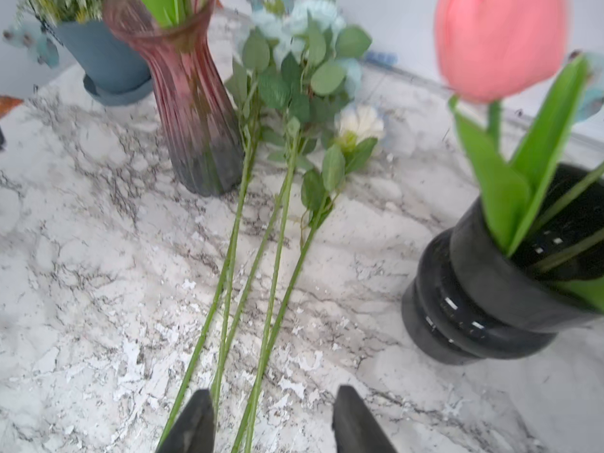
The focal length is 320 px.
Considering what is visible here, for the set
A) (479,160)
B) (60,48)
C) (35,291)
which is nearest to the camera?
(479,160)

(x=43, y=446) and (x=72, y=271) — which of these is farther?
(x=72, y=271)

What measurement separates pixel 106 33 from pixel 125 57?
4.3 centimetres

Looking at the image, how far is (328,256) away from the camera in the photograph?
0.390 meters

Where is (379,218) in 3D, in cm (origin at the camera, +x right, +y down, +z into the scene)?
(9.2, -0.9, 41.5)

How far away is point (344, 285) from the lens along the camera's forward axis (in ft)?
1.225

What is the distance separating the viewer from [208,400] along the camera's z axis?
87 mm

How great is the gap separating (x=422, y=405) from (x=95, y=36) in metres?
0.579

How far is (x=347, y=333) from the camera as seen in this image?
348 millimetres

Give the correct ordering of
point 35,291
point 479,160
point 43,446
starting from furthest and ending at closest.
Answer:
point 35,291
point 43,446
point 479,160

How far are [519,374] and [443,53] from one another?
0.331 metres

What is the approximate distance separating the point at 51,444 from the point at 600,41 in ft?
2.356

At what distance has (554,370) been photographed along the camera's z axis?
339mm

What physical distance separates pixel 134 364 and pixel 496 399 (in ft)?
1.171

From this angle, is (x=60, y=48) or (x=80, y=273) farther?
(x=60, y=48)

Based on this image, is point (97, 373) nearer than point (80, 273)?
Yes

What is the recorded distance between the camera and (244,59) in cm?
40.2

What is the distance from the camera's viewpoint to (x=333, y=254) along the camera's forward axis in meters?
0.391

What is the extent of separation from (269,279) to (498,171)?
10.28 inches

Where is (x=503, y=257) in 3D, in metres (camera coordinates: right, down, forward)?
(0.112, 0.016, 0.199)

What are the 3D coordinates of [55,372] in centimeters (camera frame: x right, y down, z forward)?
(-26.6, 14.7, 31.9)

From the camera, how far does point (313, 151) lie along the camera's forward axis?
0.466 m

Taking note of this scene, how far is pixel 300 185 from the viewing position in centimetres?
43.7
